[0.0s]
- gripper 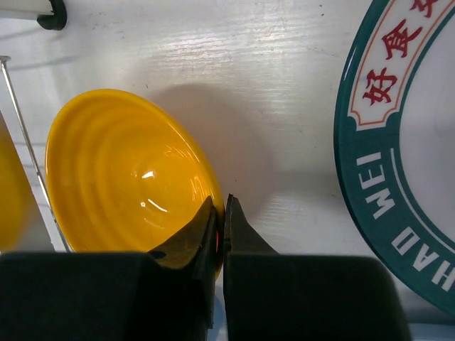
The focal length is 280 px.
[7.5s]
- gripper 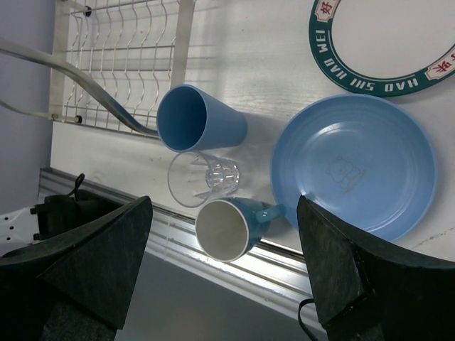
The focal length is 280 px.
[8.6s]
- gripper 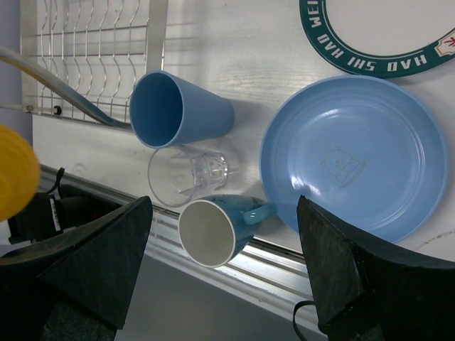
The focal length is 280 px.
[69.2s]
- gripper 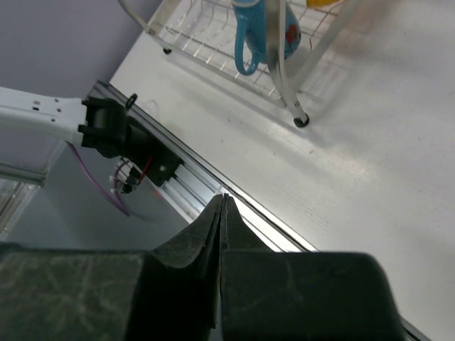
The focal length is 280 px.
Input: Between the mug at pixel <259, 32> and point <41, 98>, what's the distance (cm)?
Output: Approx. 34.1 cm
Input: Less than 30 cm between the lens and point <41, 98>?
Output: No
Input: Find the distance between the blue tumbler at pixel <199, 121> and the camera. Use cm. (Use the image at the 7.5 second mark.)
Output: Approx. 43.2 cm
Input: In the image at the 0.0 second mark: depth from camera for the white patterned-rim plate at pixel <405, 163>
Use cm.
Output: Approx. 12.9 cm
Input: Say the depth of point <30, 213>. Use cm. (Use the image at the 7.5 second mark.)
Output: Approx. 49.4 cm
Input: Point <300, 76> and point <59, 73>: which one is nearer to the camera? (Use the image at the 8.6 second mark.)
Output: Point <300, 76>
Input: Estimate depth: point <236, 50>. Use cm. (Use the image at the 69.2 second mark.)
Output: Approx. 38.7 cm
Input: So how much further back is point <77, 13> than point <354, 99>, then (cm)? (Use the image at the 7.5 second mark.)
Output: Approx. 31.4 cm
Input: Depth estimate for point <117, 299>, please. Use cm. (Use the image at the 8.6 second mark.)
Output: Approx. 10.6 cm
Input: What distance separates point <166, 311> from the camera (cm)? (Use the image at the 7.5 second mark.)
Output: Approx. 55.1 cm
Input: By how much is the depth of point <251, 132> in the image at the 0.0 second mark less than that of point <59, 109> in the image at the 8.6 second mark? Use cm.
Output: 47.1 cm
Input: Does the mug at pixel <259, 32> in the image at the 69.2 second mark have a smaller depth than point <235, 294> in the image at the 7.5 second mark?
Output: Yes
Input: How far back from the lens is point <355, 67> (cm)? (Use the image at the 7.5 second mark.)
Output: Approx. 36.2 cm
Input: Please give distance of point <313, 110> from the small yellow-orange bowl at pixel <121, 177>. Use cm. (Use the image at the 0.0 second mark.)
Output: Approx. 13.0 cm
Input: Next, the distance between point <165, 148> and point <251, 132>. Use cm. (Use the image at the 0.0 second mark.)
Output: Approx. 5.5 cm
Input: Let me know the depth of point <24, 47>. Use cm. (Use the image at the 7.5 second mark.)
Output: Approx. 24.8 cm
